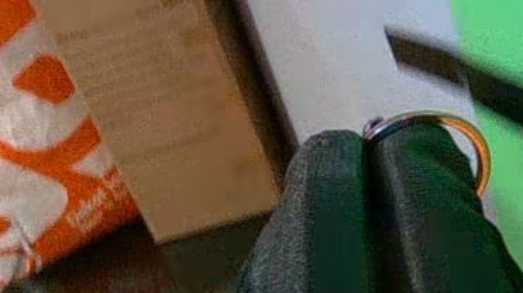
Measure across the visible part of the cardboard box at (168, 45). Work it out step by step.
Real span: about 19.0 cm
Endpoints: (75, 82), (235, 19)
Span in the image = sqrt((235 - 75)^2 + (82 - 19)^2) = 172 px
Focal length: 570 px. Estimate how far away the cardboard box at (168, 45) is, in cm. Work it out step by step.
Depth = focal length * real span / span in the image = 570 * 19.0 / 172 = 63.0 cm
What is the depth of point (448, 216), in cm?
6.7
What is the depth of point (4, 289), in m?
0.73
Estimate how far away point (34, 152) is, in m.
0.69
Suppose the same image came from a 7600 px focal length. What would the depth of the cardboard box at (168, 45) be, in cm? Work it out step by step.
Depth = focal length * real span / span in the image = 7600 * 19.0 / 172 = 839.5 cm
